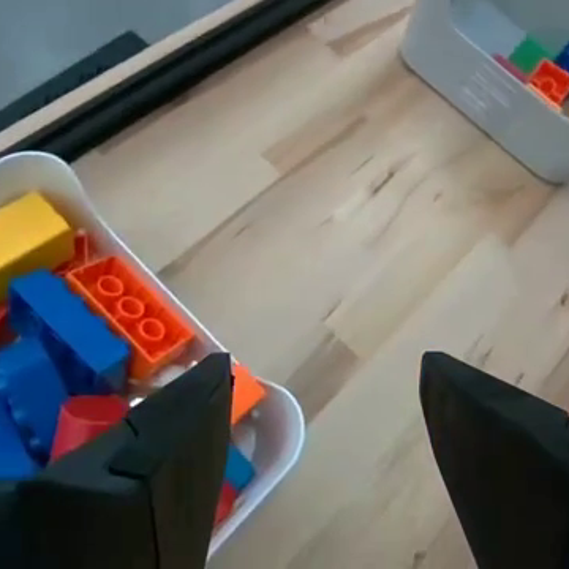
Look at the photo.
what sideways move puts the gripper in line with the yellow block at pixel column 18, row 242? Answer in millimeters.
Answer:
Left: 137mm
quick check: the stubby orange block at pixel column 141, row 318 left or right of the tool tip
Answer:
Left
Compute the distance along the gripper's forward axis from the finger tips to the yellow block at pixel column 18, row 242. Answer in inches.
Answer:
About 5.7in
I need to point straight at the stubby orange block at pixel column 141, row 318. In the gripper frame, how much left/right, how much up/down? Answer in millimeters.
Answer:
Left: 81mm; down: 48mm
